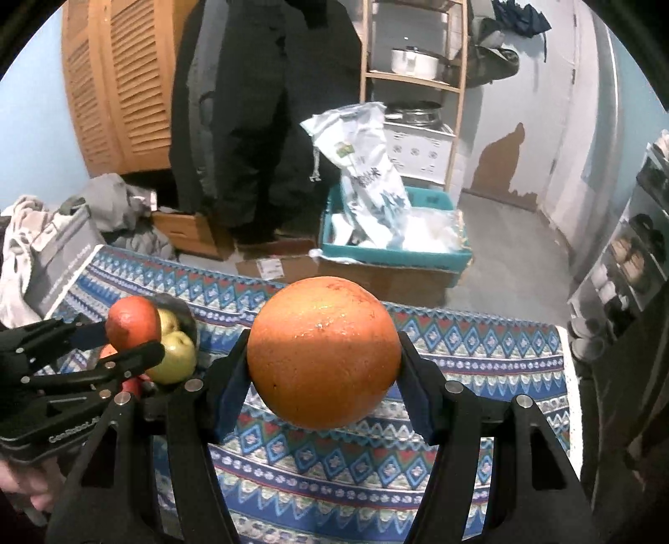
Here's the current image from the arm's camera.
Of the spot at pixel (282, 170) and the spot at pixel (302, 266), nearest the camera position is the spot at pixel (282, 170).
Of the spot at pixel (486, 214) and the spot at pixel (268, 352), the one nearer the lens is the spot at pixel (268, 352).
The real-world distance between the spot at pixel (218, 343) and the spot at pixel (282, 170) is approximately 18.8 inches.
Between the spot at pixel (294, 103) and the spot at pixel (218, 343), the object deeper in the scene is the spot at pixel (294, 103).
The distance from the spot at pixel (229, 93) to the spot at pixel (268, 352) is 23.0 inches.
